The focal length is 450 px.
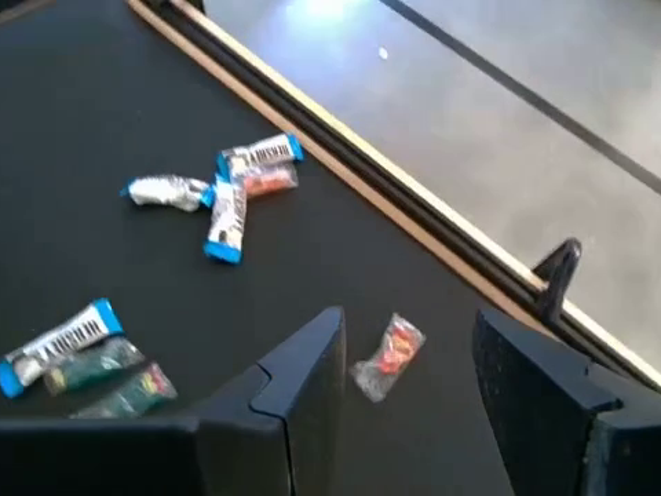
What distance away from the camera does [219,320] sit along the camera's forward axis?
0.426 metres

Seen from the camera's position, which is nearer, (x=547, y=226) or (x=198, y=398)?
(x=198, y=398)

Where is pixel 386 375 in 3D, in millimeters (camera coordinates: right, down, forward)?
(52, 117, 407)

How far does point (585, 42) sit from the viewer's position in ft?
6.524

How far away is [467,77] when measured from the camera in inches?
71.60

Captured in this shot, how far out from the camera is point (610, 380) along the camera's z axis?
63 mm

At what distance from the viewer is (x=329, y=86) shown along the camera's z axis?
5.729 ft

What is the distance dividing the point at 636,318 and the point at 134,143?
5.092 ft

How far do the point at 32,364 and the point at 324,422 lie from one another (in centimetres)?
40.1

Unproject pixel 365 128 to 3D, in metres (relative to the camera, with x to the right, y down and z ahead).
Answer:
(0.135, -0.445, 1.662)

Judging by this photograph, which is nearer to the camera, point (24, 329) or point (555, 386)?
point (555, 386)

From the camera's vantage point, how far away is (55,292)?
429mm

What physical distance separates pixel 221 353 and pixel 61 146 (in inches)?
11.36

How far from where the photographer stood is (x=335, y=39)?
186.6 centimetres

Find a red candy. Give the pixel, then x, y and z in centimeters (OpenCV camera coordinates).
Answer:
(391, 357), at (5.8, 10.2, 41.0)

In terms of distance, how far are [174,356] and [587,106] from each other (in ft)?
6.523

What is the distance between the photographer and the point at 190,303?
432mm

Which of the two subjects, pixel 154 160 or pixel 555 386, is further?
pixel 154 160
